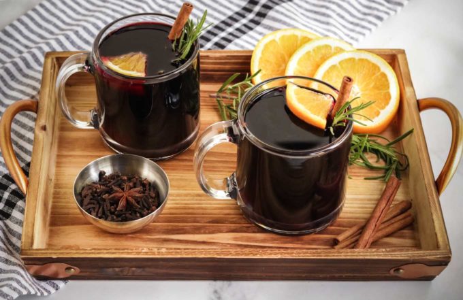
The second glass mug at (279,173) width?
11.1 centimetres
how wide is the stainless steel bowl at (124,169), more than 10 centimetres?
no
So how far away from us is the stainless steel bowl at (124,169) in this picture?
76.5 centimetres
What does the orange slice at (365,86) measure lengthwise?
6.9 centimetres
